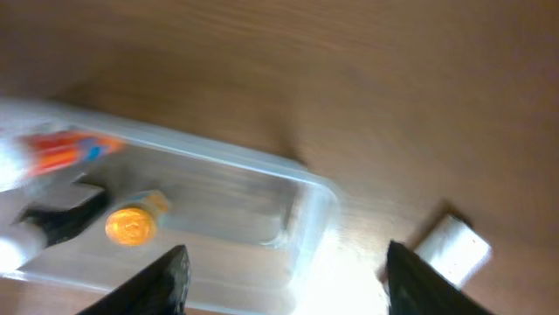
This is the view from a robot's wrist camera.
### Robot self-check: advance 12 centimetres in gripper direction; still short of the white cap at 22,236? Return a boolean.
False

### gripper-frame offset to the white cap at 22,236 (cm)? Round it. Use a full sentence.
In the end effector's own frame, reaching the white cap at 22,236 takes a move of 19 centimetres to the left, 7 centimetres down and 9 centimetres forward.

